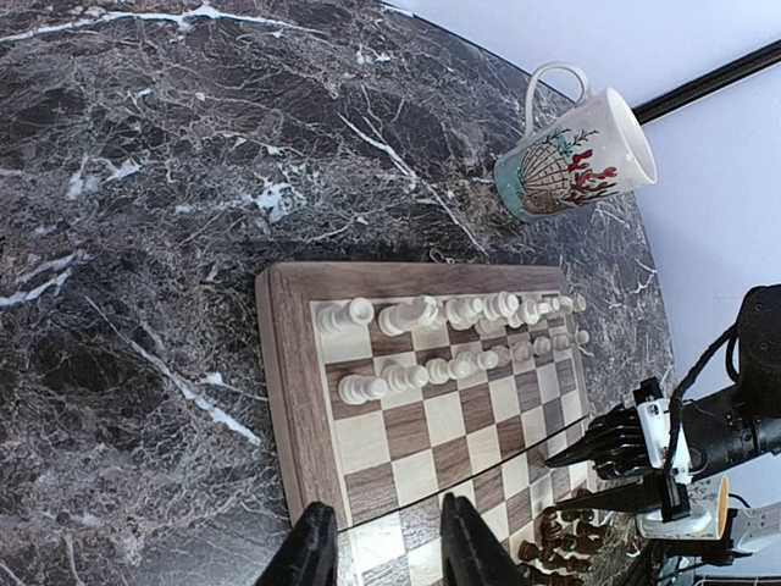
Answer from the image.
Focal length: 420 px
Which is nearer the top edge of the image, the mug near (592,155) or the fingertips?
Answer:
The mug near (592,155) is nearer the top of the image than the fingertips.
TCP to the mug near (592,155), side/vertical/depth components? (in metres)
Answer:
Move the gripper 0.168 m right, 0.069 m up and 0.256 m forward.
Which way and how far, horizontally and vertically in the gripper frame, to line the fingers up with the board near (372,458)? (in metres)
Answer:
Aligning the claw with the board near (372,458) in the gripper's frame takes 0.007 m left and 0.080 m down.
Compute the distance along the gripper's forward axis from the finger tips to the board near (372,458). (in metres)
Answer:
Close to 0.097 m.
